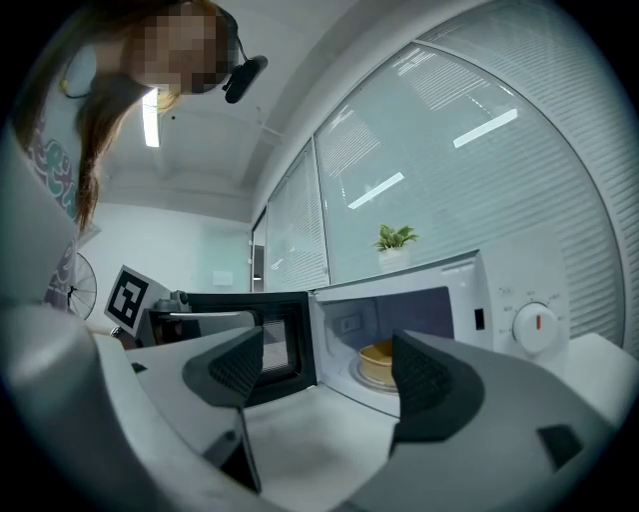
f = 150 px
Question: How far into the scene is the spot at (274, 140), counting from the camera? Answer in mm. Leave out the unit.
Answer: 1810

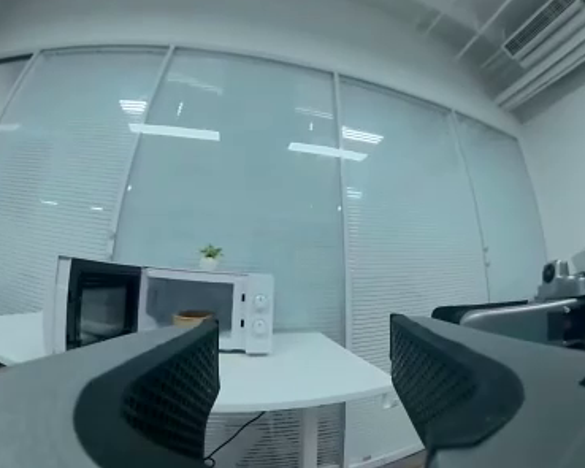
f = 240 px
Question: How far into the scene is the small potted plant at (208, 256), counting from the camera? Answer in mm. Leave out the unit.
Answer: 779

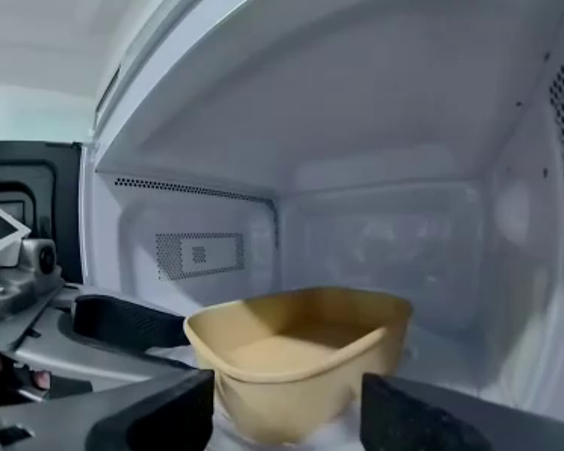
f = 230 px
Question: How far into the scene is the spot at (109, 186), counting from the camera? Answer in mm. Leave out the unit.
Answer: 177

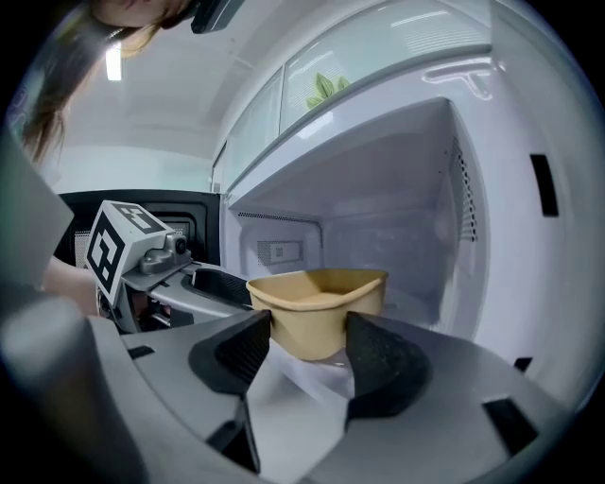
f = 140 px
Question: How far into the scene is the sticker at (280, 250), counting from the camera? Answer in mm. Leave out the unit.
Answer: 335

